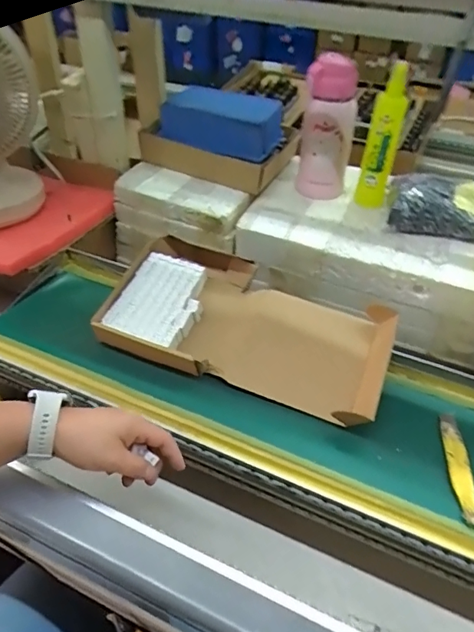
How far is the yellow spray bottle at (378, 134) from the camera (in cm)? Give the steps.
Endpoints: (401, 59), (365, 208)
Physical size ≈ 23.9 cm
Size in the image = √((401 - 365)² + (208 - 59)²) = 153 px
Focal length ≈ 460 px
Depth = focal length × physical size / size in the image = 460 × 23.9 / 153 = 71.9 cm
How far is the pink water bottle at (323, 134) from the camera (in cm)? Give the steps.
Endpoints: (335, 52), (320, 199)
Physical size ≈ 23.6 cm
Size in the image = √((335 - 320)² + (199 - 52)²) = 148 px
Depth = focal length × physical size / size in the image = 460 × 23.6 / 148 = 73.4 cm
